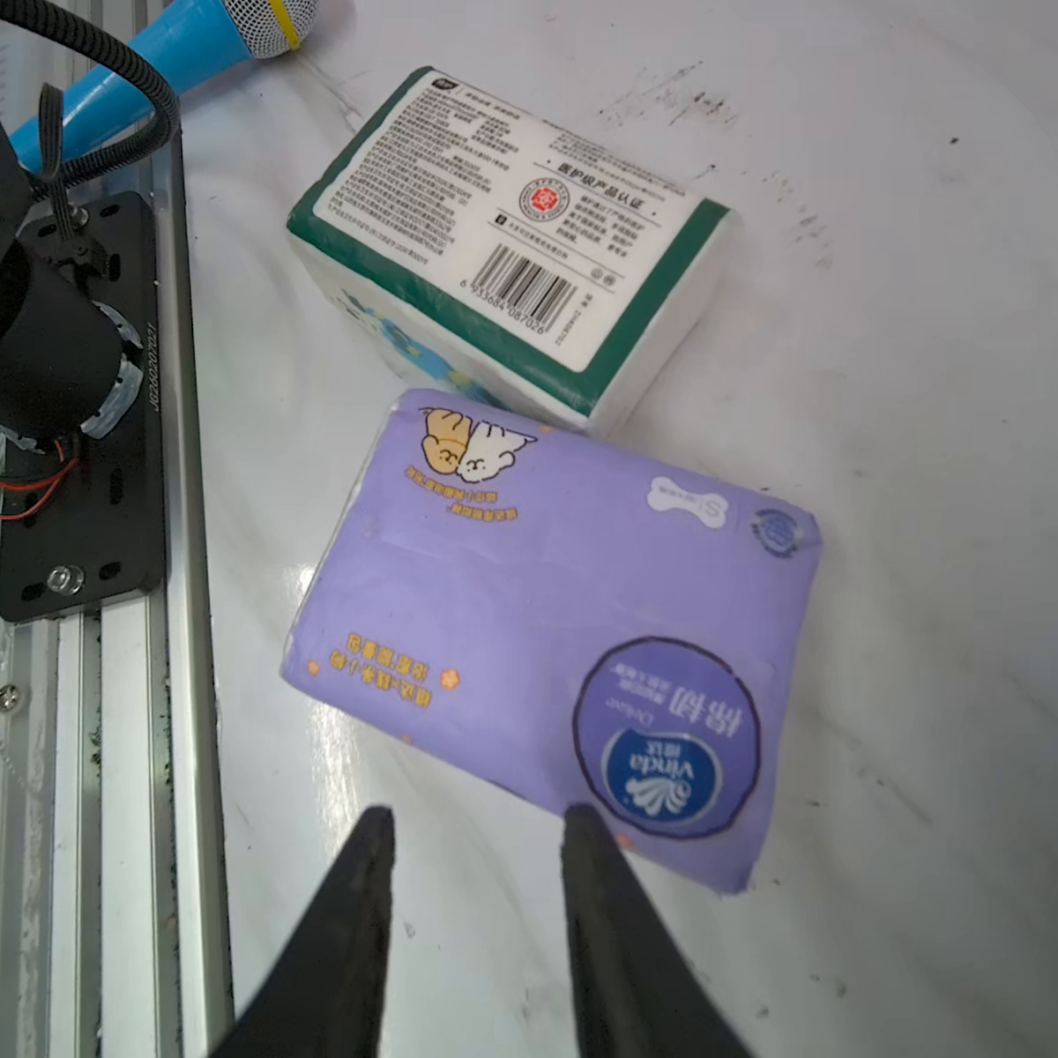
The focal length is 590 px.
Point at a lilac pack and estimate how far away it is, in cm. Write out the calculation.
Location: (555, 604)
Opposite edges: (345, 513), (785, 712)
Size in the image = √((785 - 345)² + (712 - 513)²) = 483 px
Physical size ≈ 13.1 cm
Depth = focal length × physical size / size in the image = 590 × 13.1 / 483 = 16.0 cm
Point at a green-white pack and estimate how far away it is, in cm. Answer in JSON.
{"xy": [510, 237], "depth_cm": 20.0}
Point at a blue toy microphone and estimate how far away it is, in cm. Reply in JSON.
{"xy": [197, 35], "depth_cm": 29.8}
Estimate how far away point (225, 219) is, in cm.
30.1
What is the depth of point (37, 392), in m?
0.231
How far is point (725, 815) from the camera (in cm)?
14.2
